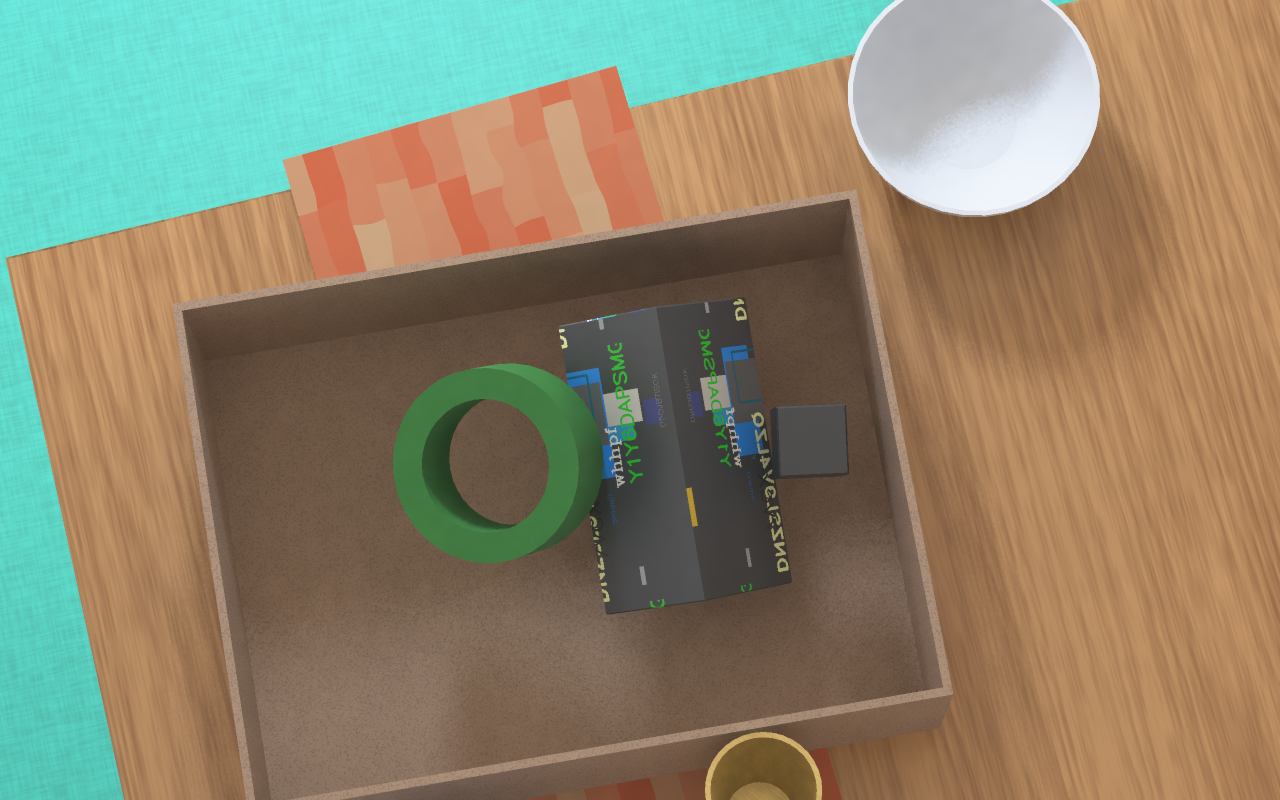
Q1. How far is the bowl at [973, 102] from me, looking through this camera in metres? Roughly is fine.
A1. 2.4

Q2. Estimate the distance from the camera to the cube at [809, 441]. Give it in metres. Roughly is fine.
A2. 2.3

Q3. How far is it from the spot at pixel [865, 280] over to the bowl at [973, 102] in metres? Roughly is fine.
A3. 0.2

